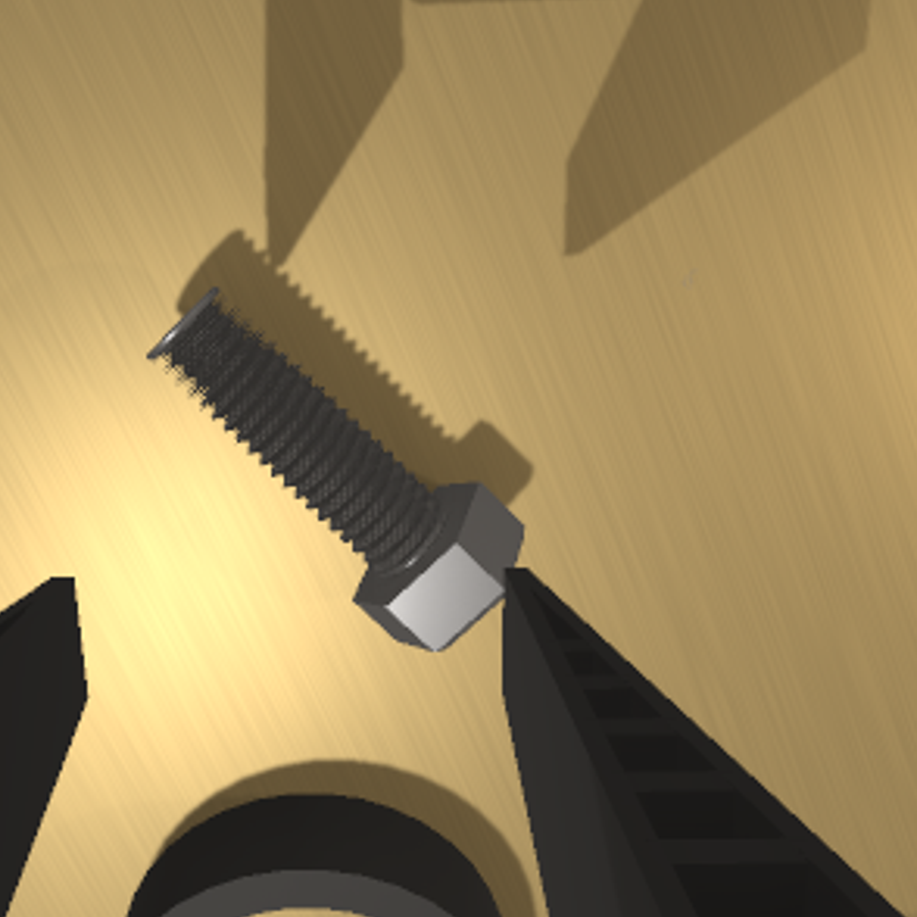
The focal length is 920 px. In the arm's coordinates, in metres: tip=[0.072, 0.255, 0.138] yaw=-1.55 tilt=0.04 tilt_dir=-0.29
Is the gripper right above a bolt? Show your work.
Bolt: pixel (354, 485)
Where the gripper would land: (311, 466)
Error right in the picture ≈ 0.008 m
Error up in the picture ≈ -0.003 m
Picture right, in the arm's axes = (cos(yaw), sin(yaw)) = (cos(-1.55), sin(-1.55)) = (0.021, -1.000)
Picture up, in the arm's axes = (-sin(yaw), cos(yaw)) = (1.000, 0.021)
Move = error right × picture right + error up × picture up = 0.008 × (0.021, -1.000) + (-0.003) × (1.000, 0.021) = (-0.003, -0.008) m
Target = tip + move = (0.072, 0.255) + (-0.003, -0.008) = (0.069, 0.247) m
Distance to move = √((-0.003)² + (-0.008)²) = 0.009 m
Lined up (within 0.02 m)? 0.009 < 0.02, so yes
